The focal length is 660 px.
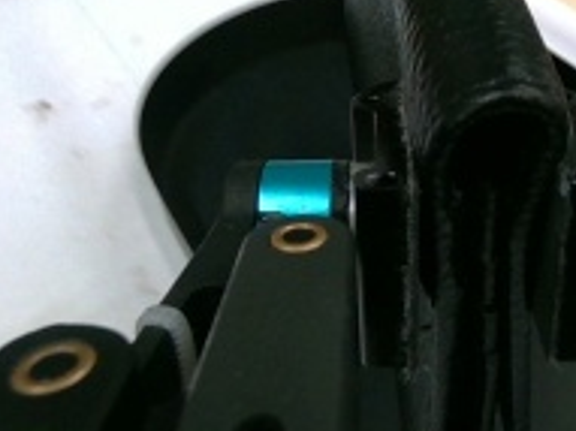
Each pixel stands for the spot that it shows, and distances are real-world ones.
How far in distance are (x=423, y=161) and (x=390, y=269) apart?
0.01m

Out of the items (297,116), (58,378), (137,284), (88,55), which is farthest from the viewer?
(88,55)

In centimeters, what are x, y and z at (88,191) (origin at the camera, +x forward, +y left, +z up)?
(26.8, 7.4, 1.0)

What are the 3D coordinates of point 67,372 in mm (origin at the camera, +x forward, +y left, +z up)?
(63, 19, -14)

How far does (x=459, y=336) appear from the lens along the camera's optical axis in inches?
3.55

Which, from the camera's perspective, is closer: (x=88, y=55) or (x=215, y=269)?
(x=215, y=269)

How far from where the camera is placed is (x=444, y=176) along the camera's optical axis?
0.08 m

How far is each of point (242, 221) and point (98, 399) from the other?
36 millimetres

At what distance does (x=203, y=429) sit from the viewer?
0.174 feet

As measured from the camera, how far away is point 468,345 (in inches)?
3.59

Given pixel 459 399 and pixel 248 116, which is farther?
pixel 248 116

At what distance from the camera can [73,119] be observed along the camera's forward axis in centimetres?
30.0

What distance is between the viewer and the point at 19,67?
0.33m

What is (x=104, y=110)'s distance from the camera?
30.3 centimetres

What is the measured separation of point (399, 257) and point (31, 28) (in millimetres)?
324

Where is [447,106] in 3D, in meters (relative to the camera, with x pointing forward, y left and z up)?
(0.080, -0.020, 0.014)

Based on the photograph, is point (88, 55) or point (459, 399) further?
point (88, 55)

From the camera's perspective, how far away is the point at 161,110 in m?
0.26

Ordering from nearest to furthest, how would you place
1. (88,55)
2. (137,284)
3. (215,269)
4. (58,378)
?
(58,378), (215,269), (137,284), (88,55)

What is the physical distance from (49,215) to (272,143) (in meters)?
0.09

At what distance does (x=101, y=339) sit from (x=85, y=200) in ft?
0.68

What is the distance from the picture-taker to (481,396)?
0.09 metres
